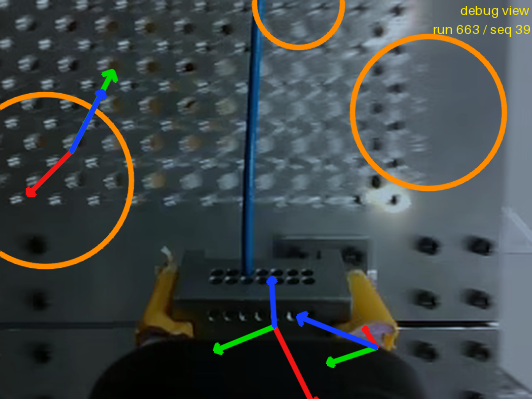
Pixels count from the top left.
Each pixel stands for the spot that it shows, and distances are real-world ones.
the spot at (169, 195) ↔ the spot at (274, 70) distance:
8.7cm
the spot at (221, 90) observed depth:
26.5cm
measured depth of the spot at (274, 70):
26.6cm
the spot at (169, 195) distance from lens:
26.7cm
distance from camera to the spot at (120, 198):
26.6cm
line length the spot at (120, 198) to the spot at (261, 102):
9.1cm
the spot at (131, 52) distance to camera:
26.0cm
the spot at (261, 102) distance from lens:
26.7cm
